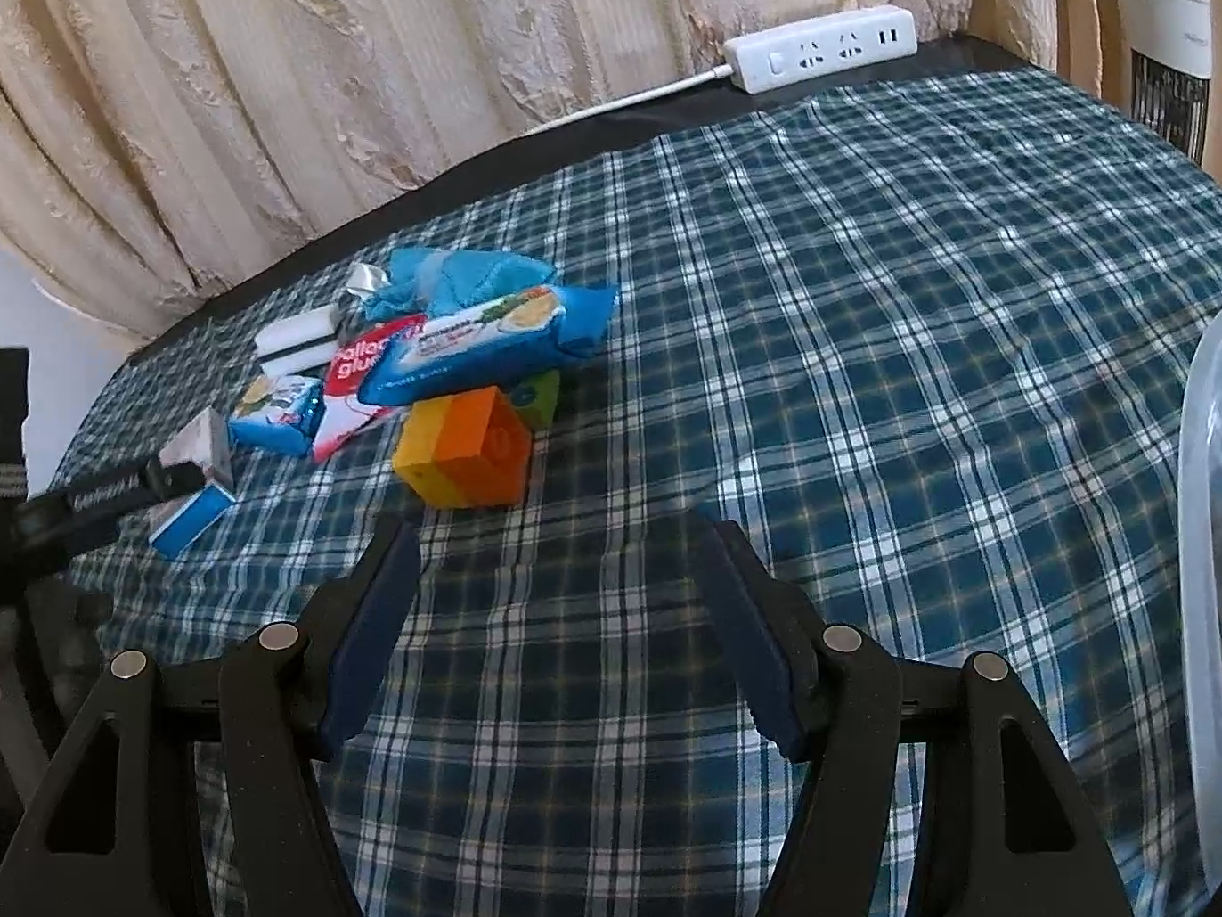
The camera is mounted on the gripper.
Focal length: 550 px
**Question:** If a strip of tape covers one side edge of the picture far enough to hide the white power strip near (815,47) but not the orange-yellow block near (464,449), which edge is it on: right or left?
**Answer:** right

**Question:** To centre the white power strip in the frame, would a left or right pan of the camera help?
**Answer:** right

**Question:** To get rid of the part of the box near (201,441) with a single half-width crop, which side should I cut away, left or right?
**Answer:** left

**Question:** Does the orange-yellow block near (464,449) miss out on being the more distant of it and the white power strip from the lens?
**Answer:** yes

**Question:** If this were one lens of a stereo pair, which would show the larger disparity between left and right images: the white power strip or the orange-yellow block near (464,449)?
**Answer:** the orange-yellow block

